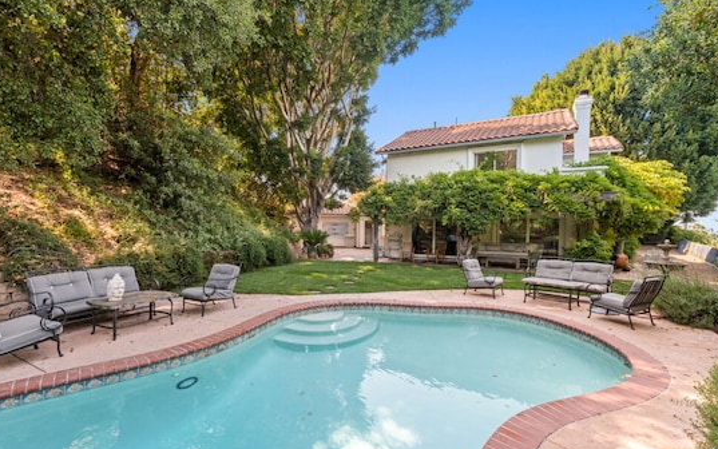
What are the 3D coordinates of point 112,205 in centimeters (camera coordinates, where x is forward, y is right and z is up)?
(952, -706, 56)

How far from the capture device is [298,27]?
14.0 metres

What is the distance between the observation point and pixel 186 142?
11.1 meters

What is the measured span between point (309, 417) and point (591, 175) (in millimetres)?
13035

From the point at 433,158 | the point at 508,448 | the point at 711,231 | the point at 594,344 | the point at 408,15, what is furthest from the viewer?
the point at 711,231

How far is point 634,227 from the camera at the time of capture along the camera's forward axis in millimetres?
13691

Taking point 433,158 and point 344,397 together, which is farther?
point 433,158

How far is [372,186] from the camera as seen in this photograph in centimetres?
1707

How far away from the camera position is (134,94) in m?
11.4

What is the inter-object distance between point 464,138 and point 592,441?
15.1m

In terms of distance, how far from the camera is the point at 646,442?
3.02 metres

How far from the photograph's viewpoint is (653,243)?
24485 millimetres

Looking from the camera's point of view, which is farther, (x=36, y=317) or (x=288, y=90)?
(x=288, y=90)

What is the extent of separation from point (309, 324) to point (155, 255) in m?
4.40

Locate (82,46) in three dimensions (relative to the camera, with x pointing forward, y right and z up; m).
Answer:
(6.99, -5.90, 3.80)

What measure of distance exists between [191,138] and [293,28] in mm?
5820

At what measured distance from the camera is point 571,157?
58.6 feet

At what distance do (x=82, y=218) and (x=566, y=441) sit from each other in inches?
404

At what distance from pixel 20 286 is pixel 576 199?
15.6 meters

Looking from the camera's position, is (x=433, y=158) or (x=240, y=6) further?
(x=433, y=158)

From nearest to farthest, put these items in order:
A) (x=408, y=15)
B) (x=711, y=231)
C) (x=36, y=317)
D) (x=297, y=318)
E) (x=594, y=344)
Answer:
(x=36, y=317) < (x=594, y=344) < (x=297, y=318) < (x=408, y=15) < (x=711, y=231)

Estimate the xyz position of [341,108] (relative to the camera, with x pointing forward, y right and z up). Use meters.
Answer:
(16.68, -0.89, 5.74)

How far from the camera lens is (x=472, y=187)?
13.9 metres
